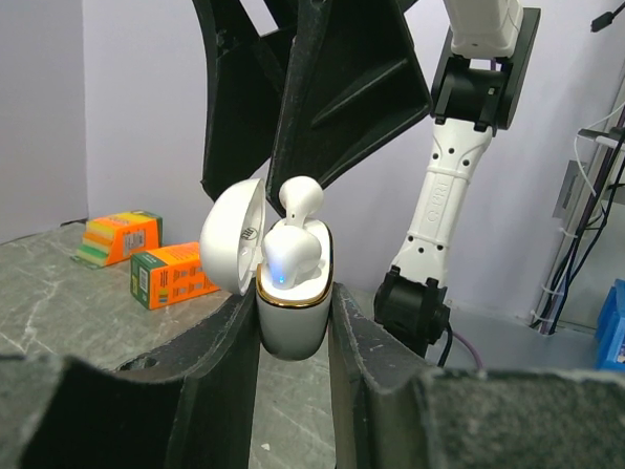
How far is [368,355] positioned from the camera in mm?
83

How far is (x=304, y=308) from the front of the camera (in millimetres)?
112

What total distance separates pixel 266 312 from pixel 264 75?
149 millimetres

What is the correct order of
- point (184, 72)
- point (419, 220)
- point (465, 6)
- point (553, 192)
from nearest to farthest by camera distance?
point (465, 6) → point (419, 220) → point (553, 192) → point (184, 72)

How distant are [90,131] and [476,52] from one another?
0.828 meters

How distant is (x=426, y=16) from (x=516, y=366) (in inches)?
22.79

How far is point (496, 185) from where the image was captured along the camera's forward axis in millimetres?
733

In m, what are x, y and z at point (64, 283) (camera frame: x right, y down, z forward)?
(-0.407, 0.081, 0.669)

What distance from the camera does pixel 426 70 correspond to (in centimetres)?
70.3

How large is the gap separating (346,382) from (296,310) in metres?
0.050

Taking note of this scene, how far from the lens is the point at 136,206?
94.2cm

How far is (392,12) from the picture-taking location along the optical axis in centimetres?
15.2

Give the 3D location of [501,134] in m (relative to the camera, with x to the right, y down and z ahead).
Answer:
(0.328, -0.172, 0.708)

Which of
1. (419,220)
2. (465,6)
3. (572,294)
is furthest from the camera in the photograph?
(572,294)

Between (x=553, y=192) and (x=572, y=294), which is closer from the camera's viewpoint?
(x=553, y=192)

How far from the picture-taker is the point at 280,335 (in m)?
0.118

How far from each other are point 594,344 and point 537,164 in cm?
33.5

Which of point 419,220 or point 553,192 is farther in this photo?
point 553,192

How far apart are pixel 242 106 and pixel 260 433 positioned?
1.160 feet

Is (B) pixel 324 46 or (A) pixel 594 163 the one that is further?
(A) pixel 594 163

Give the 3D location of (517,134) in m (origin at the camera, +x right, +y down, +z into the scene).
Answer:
(0.353, -0.171, 0.702)

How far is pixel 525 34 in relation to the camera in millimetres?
430

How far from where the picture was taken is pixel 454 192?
470 mm
